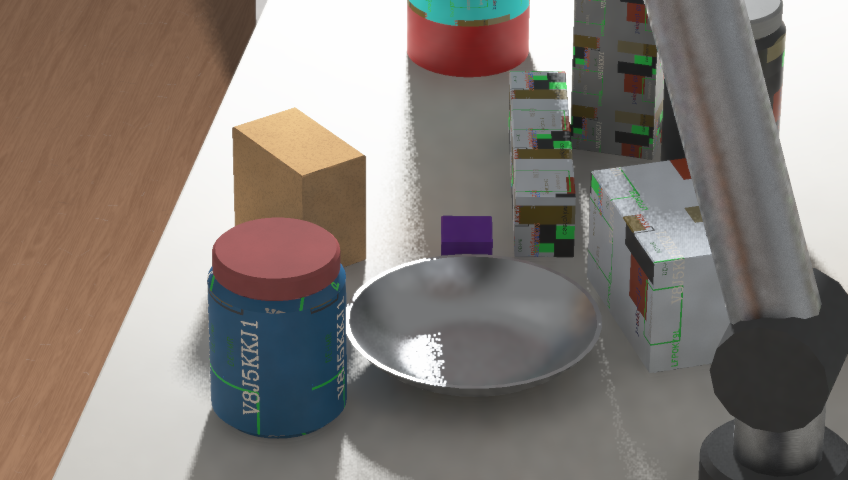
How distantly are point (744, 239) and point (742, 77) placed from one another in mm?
92

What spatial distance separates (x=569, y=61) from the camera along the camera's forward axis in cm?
234.7

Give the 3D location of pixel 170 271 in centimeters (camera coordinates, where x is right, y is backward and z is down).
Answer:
(-16.1, -209.0, 2.0)

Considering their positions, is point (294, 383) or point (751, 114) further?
point (294, 383)

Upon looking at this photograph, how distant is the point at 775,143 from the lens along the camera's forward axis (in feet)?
5.76

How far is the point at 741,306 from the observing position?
1.79 m

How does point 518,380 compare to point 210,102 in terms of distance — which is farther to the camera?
point 210,102

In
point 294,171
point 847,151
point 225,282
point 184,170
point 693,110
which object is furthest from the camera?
point 184,170

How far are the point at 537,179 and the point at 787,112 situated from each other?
0.846 ft

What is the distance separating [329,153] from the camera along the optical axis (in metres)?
2.07

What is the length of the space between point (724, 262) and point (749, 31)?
130 mm

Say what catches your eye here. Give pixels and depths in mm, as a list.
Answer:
- bowl [473, 324]: 2028 mm
- box [655, 263]: 1949 mm

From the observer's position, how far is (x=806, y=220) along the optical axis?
2.15 m

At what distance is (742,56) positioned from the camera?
5.668 feet

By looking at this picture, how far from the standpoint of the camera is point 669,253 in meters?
1.96

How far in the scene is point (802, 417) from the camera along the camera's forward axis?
1793 mm

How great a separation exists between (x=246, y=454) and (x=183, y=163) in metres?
2.01

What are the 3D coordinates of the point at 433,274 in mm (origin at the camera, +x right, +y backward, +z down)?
(6, -2048, 21)
